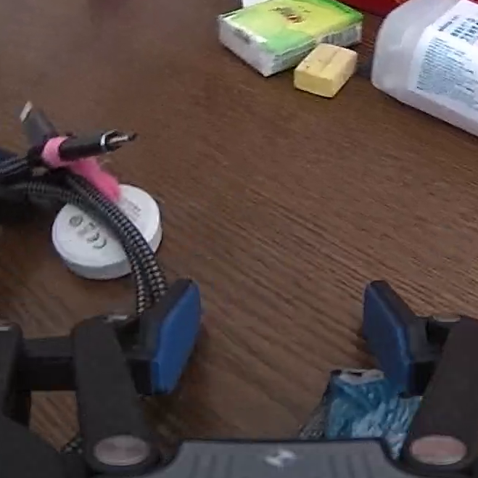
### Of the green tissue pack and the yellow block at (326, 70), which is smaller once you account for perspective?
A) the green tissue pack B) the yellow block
B

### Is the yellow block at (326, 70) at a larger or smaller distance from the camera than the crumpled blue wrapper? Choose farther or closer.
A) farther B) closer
A

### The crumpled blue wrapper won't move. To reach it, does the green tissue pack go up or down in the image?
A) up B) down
B

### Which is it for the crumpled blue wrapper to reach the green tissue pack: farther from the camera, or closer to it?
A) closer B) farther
B

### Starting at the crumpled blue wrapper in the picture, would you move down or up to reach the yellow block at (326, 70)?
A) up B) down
A

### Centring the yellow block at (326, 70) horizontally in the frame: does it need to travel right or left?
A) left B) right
A

